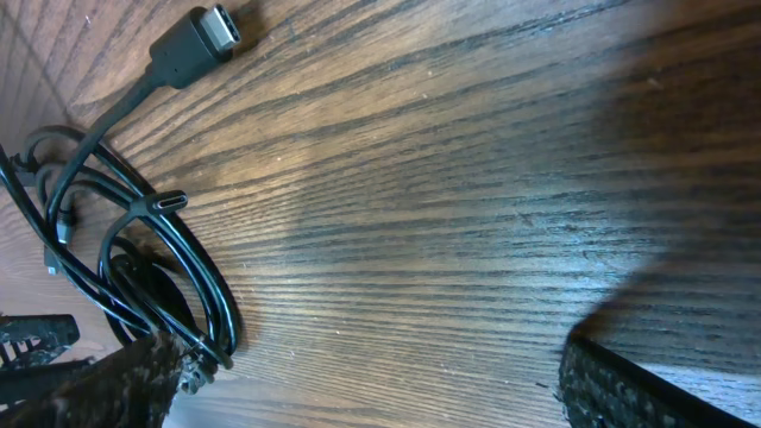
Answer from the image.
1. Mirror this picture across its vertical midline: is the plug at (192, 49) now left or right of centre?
right
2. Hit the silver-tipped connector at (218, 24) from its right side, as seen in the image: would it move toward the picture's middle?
no
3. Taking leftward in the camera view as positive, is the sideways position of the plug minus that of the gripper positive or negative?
positive
